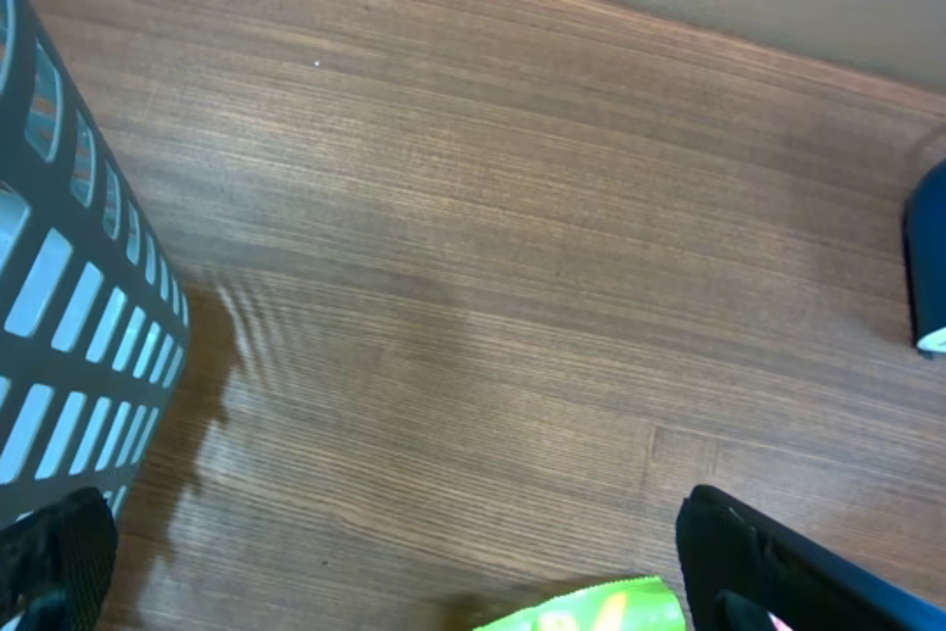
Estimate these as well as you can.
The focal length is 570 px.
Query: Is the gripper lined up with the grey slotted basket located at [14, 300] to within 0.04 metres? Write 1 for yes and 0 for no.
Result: 0
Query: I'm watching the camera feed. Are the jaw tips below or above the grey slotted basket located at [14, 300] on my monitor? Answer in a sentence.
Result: The jaw tips appear below the grey slotted basket located at [14, 300] in the camera image.
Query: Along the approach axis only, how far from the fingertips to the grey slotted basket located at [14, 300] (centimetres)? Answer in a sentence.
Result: The fingertips would draw even with the grey slotted basket located at [14, 300] after a forward move of 4.7 centimetres.
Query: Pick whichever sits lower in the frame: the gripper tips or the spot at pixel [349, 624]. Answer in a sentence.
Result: In the frame, the spot at pixel [349, 624] appears lower than the gripper tips.
